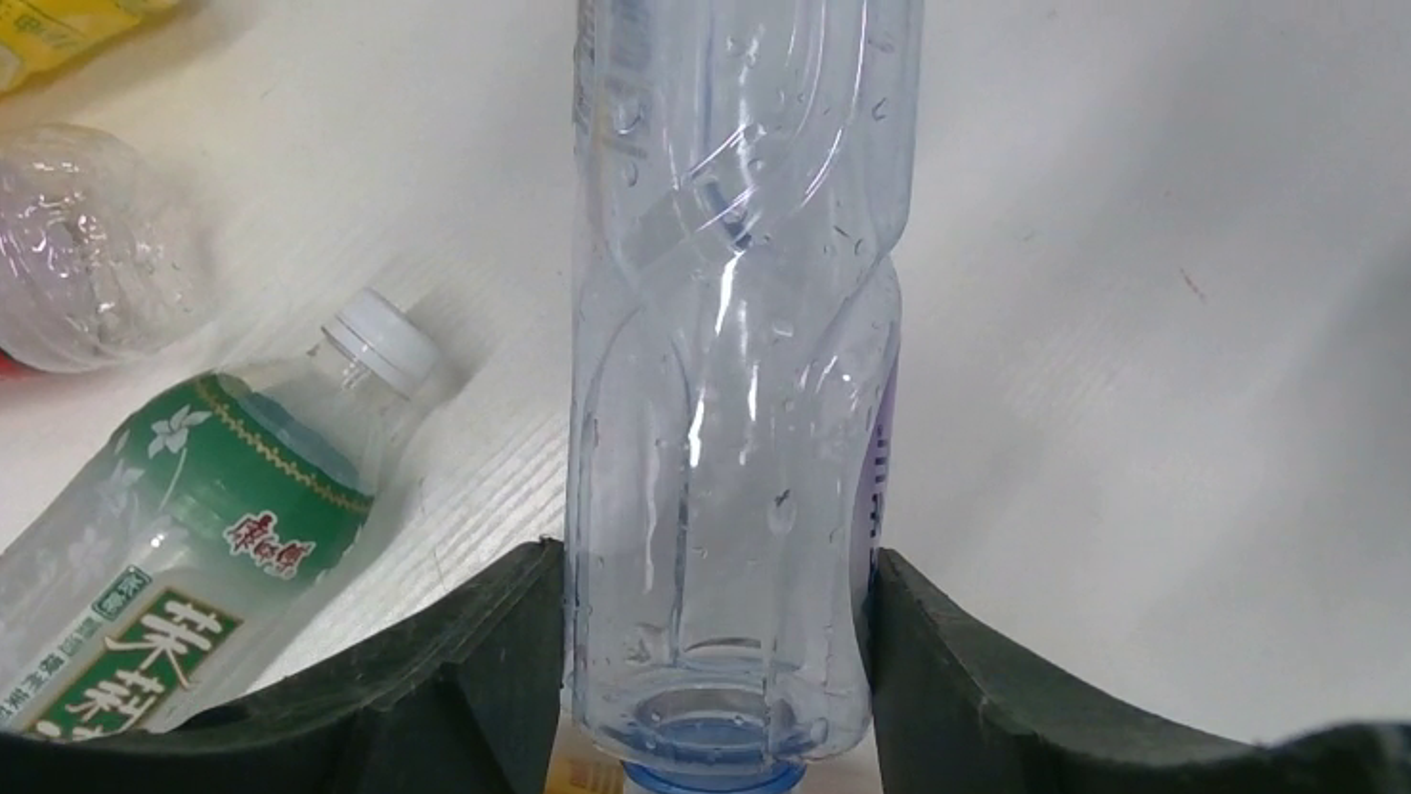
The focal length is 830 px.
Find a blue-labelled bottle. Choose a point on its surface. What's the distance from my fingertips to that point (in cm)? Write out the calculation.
Where the fingertips would meet: at (715, 560), depth ≈ 14.9 cm
Blue-labelled bottle: at (744, 104), depth ≈ 11.3 cm
Ahead = object depth - fingertip depth = 11.3 - 14.9 = -3.6 cm
Right of the fingertips ≈ 0.5 cm
Down from the fingertips ≈ -6.6 cm
Total distance = √(ahead² + right² + down²) = √((-3.6)² + 0.5² + (-6.6)²) = 7.5 cm
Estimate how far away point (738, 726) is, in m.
0.122
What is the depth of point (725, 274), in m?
0.115
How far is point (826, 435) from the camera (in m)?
0.121
